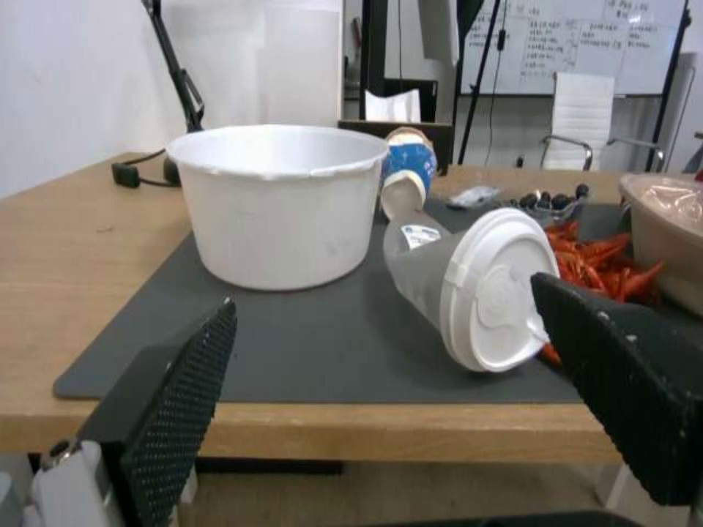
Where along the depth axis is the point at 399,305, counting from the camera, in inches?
12.8 in

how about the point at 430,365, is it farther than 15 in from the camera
No

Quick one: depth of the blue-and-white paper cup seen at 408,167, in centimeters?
47.9 cm

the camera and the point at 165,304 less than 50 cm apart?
Yes

